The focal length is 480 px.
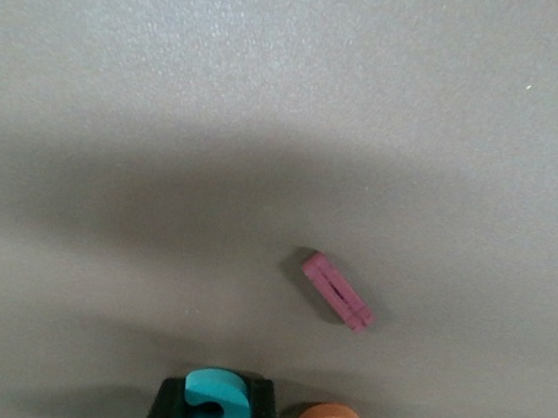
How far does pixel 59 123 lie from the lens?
0.423 feet

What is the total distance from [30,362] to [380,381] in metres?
0.114

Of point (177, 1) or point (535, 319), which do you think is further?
point (535, 319)

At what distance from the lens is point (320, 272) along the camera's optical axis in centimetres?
14.3

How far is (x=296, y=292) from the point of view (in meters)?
0.148

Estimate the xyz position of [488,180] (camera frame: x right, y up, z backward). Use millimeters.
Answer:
(63, 8, -148)

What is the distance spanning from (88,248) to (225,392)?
0.200 ft

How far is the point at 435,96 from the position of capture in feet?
0.461

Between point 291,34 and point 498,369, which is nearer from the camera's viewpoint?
point 291,34

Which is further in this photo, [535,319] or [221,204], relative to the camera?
[535,319]

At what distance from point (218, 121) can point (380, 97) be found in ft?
0.153

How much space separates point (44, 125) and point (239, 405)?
10.1 centimetres

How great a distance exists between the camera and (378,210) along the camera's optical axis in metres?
0.146

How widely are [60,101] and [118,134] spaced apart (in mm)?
18

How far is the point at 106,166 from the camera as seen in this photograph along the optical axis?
133 mm

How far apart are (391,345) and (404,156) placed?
0.061 m

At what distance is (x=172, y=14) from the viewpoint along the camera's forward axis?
0.127 m

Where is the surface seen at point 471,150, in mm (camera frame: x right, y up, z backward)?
(57, 17, -145)

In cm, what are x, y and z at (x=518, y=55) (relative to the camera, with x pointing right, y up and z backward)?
(6.8, 4.3, -14.1)

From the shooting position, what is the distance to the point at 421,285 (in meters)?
0.152

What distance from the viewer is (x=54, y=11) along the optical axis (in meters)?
0.123
